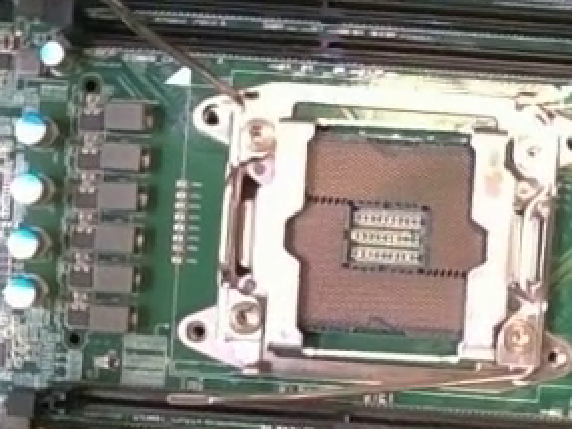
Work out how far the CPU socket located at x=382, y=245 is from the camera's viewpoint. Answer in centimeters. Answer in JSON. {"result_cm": 20.6}
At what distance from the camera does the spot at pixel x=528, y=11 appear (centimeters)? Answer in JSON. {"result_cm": 20.6}
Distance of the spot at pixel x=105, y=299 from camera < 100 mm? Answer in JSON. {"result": false}
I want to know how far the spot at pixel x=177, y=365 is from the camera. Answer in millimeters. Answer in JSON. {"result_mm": 206}
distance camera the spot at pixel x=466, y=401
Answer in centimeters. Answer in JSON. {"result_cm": 20.3}
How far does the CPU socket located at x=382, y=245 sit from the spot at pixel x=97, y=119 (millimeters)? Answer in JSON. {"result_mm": 81}
